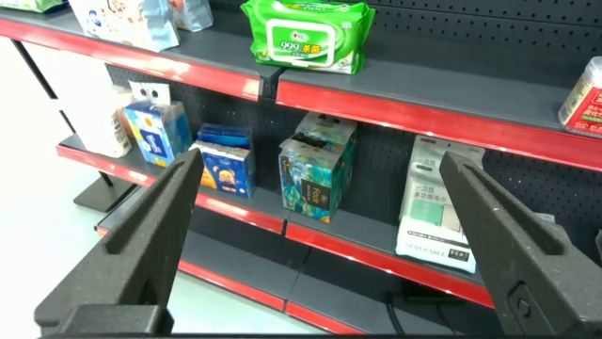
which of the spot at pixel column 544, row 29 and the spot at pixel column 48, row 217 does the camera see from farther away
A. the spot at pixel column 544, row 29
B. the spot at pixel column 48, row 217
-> B. the spot at pixel column 48, row 217
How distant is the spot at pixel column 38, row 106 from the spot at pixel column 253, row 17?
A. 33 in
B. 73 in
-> B. 73 in
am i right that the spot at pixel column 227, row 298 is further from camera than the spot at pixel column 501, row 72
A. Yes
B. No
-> A. Yes
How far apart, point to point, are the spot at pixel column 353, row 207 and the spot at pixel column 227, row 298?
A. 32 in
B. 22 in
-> B. 22 in
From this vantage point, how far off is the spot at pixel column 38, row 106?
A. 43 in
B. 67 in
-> B. 67 in
